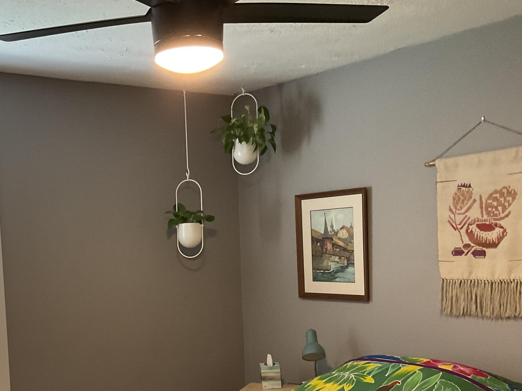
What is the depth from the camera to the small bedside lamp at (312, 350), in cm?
386.6
